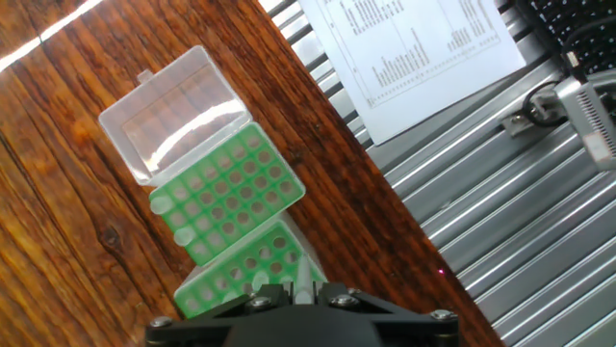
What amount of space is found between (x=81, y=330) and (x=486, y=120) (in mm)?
573

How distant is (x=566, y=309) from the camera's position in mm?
563

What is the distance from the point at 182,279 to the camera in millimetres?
548

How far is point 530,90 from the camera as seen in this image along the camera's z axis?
550 millimetres

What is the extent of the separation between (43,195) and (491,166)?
0.561m

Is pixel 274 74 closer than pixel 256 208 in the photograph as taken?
No

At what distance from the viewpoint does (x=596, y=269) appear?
0.562m

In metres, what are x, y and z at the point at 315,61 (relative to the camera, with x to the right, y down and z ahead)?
(0.005, -0.135, 0.543)

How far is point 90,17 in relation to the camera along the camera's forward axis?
534 millimetres

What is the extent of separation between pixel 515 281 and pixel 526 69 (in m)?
0.269

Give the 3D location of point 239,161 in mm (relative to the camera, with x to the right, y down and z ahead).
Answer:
(-68, -8, 411)

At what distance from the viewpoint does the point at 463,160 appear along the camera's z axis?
55.4 centimetres

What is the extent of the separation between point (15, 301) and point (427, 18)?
0.622 meters

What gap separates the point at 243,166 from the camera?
0.412 m

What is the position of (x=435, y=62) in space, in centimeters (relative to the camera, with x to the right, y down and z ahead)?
(15.6, -13.4, 54.5)

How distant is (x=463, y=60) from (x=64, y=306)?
58.4cm

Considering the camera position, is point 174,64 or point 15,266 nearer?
point 174,64

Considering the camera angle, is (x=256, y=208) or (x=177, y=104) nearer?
(x=256, y=208)

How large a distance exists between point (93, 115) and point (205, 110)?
0.138 metres

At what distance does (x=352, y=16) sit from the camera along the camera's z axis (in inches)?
21.28

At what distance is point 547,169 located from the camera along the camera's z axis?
55.6 cm
